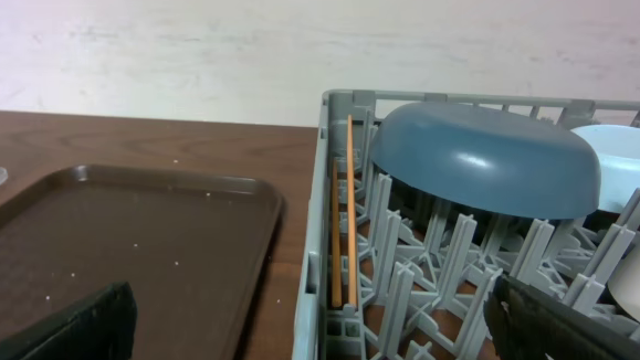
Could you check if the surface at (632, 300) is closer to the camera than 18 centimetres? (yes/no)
No.
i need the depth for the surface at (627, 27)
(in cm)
About 51.5 centimetres.
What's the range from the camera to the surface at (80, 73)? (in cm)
About 59.3 centimetres.
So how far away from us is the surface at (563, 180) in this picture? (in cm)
About 26.5 centimetres.
